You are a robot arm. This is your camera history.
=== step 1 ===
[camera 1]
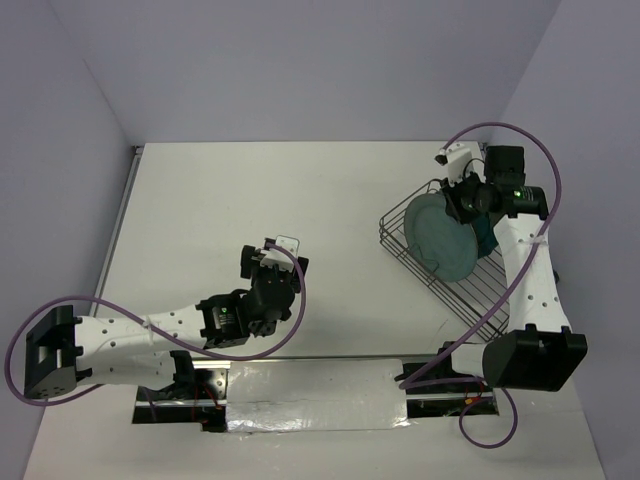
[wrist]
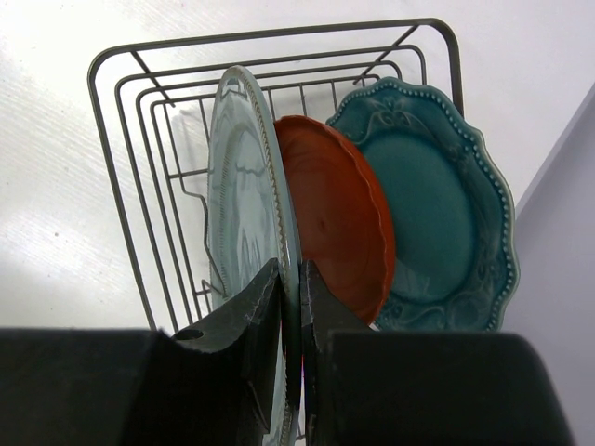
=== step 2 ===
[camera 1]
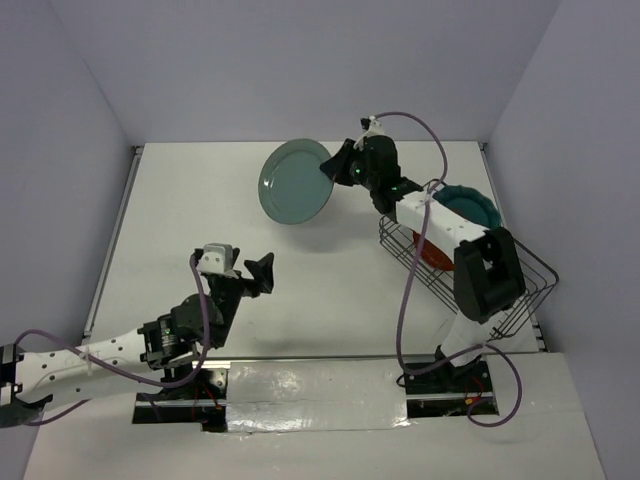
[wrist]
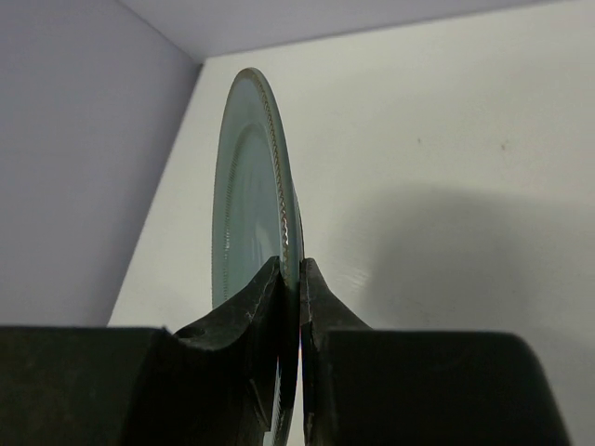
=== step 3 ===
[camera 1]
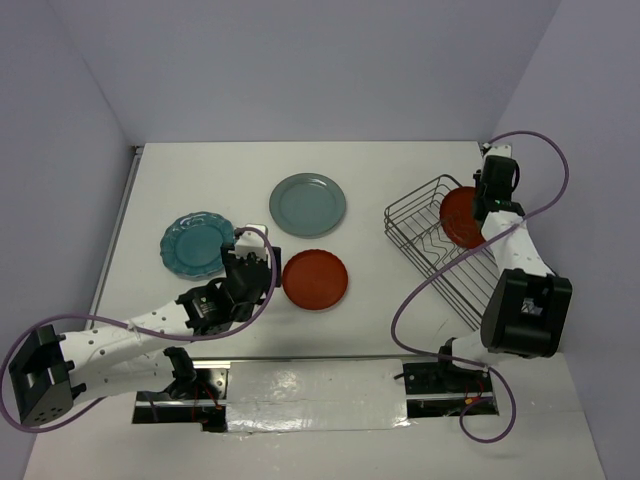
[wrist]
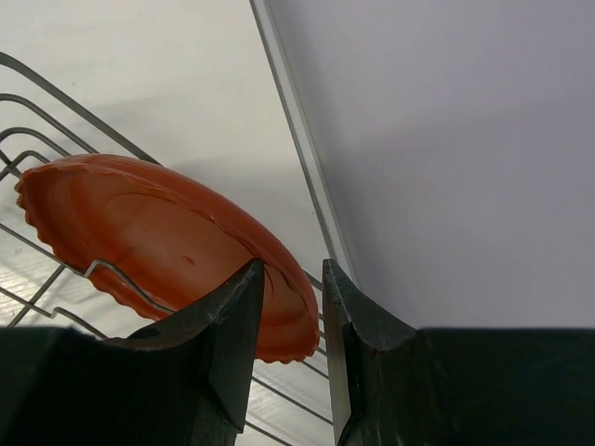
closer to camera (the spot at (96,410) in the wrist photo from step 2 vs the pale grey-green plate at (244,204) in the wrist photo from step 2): The spot at (96,410) in the wrist photo from step 2
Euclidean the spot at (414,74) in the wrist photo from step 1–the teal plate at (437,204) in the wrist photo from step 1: 0.189 meters
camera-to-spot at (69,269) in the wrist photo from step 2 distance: 0.655 meters
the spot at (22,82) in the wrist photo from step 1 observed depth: 0.316 meters
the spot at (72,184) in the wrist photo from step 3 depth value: 0.179 meters
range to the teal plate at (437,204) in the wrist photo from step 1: 0.242 meters
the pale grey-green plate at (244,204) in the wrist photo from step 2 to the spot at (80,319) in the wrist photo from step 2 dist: 0.619 meters
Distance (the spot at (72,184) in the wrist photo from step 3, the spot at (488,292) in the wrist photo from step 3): 0.253 meters
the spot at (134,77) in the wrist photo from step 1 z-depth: 0.296 meters
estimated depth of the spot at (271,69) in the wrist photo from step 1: 0.346 meters
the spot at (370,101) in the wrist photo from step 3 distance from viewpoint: 0.285 meters
